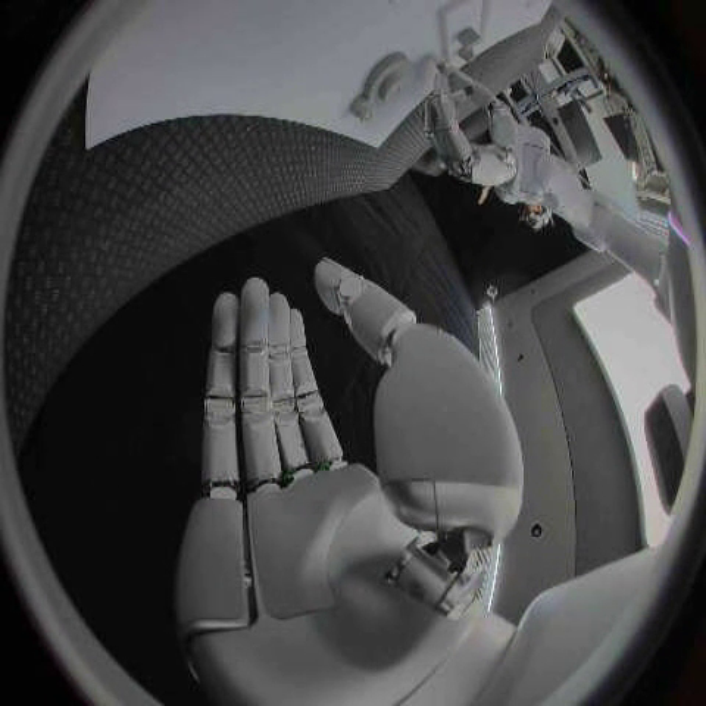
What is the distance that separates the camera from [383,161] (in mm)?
369

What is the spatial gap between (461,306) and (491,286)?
3.369 ft

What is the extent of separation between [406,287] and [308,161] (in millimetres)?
1077

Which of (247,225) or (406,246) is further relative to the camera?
(406,246)

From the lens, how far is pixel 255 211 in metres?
0.21

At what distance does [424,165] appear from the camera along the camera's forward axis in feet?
3.46

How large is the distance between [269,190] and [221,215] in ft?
0.22

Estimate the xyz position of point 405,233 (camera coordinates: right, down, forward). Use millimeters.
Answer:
(437, -740, 1415)

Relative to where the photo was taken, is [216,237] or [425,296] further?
[425,296]

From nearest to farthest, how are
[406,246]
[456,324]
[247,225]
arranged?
[247,225]
[406,246]
[456,324]

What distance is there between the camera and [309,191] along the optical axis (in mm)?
276

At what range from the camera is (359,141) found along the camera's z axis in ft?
0.80

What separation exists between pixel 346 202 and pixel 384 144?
0.75 meters

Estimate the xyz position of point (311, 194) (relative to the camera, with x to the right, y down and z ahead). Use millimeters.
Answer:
(-64, -207, 286)

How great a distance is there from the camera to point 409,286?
123.0cm

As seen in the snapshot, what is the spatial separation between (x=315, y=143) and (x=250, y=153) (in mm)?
91

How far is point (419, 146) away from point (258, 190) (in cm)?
49.1

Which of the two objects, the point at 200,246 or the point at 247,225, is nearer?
the point at 200,246

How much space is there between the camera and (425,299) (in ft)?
4.48

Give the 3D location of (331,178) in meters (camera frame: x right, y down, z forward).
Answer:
(-0.031, -0.238, 0.292)

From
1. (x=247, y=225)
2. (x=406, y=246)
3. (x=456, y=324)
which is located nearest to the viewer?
(x=247, y=225)

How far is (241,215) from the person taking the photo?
190mm

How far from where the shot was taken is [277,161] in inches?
6.52
